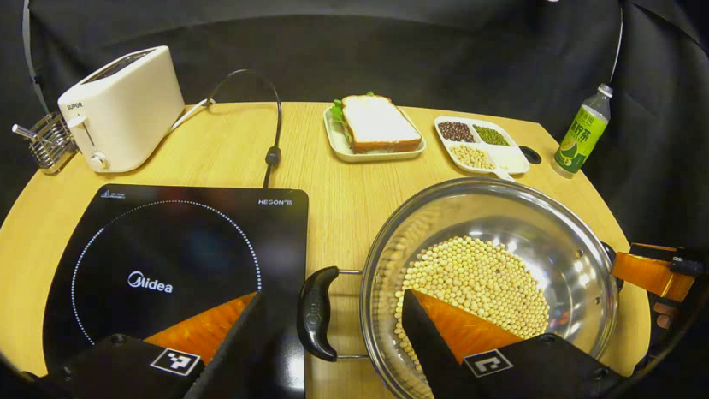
Prompt: How far is the sandwich plate located at (x=379, y=127) from where the picture was taken? (in m) Leave out the unit.
Response: 0.373

Prompt: Depth-wise, point (x=563, y=272) or point (x=206, y=18): which comes first?
Response: point (x=563, y=272)

Prompt: Estimate how far from the lens the black induction cooktop located at (x=174, y=272) is. (in m) Leave out the unit.
Response: 0.176

